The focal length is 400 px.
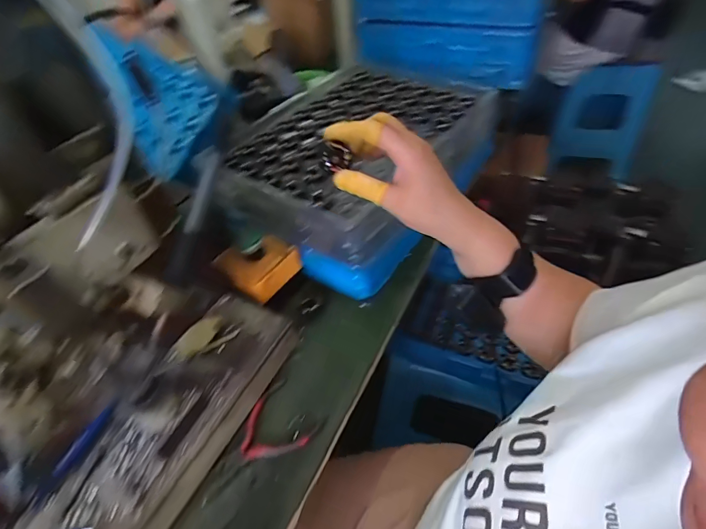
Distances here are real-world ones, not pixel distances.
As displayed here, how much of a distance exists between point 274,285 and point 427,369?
0.41m

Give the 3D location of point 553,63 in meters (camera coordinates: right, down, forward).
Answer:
(0.721, -0.723, 1.435)

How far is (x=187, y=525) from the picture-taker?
1.132 ft

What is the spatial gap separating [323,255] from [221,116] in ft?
0.94

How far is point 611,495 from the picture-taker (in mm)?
220

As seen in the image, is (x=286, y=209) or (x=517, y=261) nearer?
(x=517, y=261)

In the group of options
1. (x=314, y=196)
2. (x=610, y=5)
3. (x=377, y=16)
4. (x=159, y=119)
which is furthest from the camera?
(x=610, y=5)

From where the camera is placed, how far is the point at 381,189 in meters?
0.34

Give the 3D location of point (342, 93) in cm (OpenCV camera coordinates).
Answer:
(-1.8, -27.9, 65.5)

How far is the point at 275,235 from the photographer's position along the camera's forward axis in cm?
49.2

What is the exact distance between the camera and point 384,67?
0.92 meters

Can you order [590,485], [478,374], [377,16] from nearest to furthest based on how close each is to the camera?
[590,485]
[478,374]
[377,16]

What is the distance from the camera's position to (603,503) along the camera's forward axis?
0.729 feet

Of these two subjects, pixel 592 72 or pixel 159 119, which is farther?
pixel 592 72

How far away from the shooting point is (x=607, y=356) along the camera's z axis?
268 mm

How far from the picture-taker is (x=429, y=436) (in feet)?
2.85

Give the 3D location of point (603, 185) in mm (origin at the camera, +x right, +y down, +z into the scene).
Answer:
(590, -186, 941)

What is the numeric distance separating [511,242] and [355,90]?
419 mm

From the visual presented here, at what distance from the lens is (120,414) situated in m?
0.36

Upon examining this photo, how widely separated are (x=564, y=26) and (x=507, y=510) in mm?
1520

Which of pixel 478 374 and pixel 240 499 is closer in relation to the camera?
pixel 240 499

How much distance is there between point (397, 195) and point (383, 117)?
7.1 centimetres

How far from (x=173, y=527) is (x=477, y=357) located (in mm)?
520
